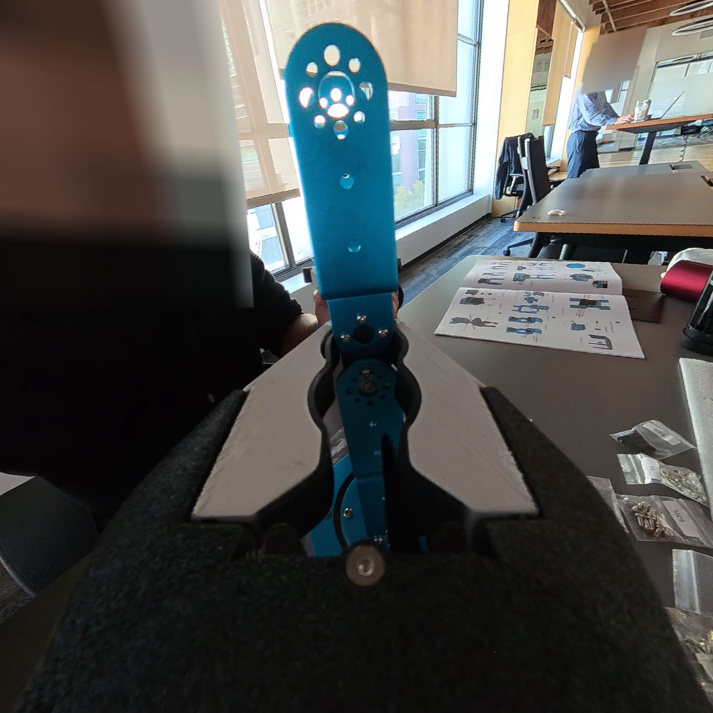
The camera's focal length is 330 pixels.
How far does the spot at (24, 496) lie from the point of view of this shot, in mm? 460 millimetres.
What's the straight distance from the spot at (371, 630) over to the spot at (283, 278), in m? 2.35 metres.
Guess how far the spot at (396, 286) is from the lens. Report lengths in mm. 110 millimetres.
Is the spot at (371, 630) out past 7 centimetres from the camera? No.
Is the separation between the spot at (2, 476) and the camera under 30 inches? No.
